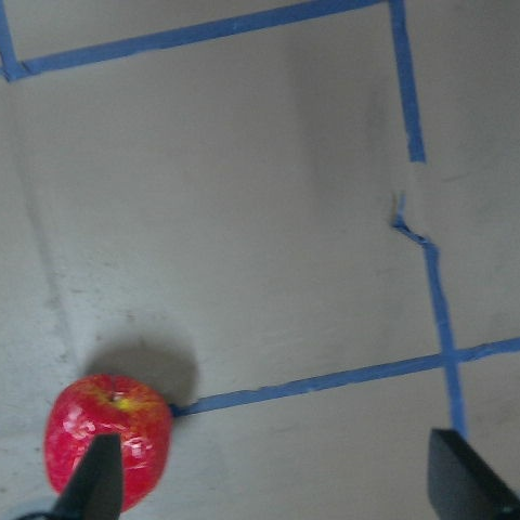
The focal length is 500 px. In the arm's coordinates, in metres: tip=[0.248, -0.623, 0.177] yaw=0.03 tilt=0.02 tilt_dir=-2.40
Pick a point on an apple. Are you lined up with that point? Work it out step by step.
Apple: pixel (101, 403)
Spot straight below the gripper: (258, 319)
Gap right in the image ≈ -0.097 m
Gap up in the image ≈ -0.044 m
Image right, in the arm's axes = (cos(yaw), sin(yaw)) = (cos(0.03), sin(0.03)) = (1.000, 0.030)
Image up, in the arm's axes = (-sin(yaw), cos(yaw)) = (-0.030, 1.000)
Move = gap right × image right + gap up × image up = -0.097 × (1.000, 0.030) + (-0.044) × (-0.030, 1.000) = (-0.096, -0.047) m
Goal = tip + move = (0.248, -0.623) + (-0.096, -0.047) = (0.152, -0.670) m
Length of the move = √((-0.096)² + (-0.047)²) = 0.107 m
Lined up (within 0.02 m)? 0.107 ≥ 0.02, so no
